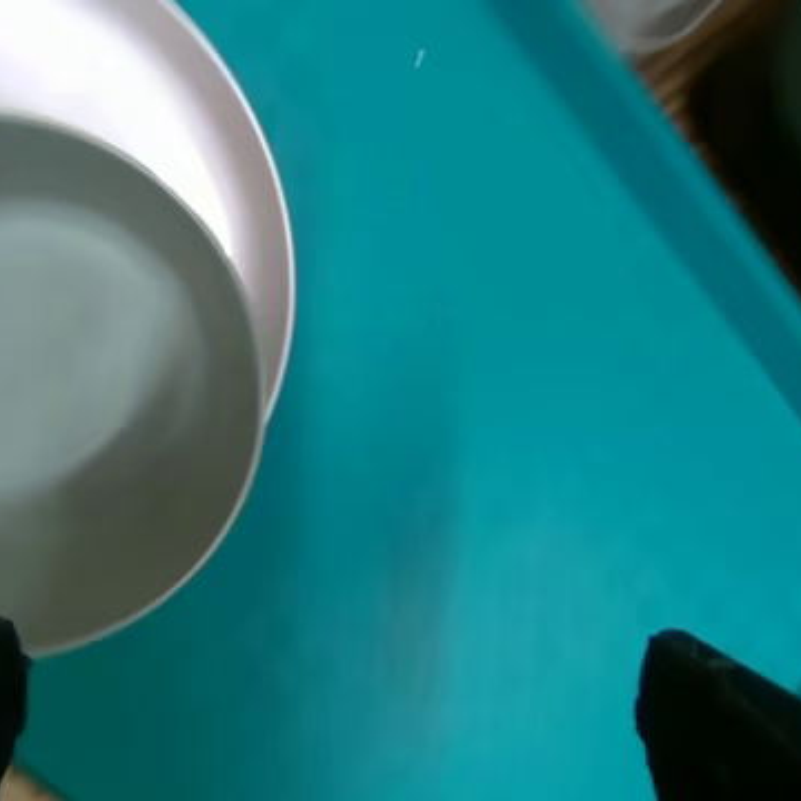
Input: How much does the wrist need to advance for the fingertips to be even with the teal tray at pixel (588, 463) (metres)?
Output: 0.134 m.
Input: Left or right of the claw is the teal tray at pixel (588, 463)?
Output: Right.
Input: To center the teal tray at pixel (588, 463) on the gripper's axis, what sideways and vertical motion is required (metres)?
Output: Right 0.084 m, down 0.050 m.
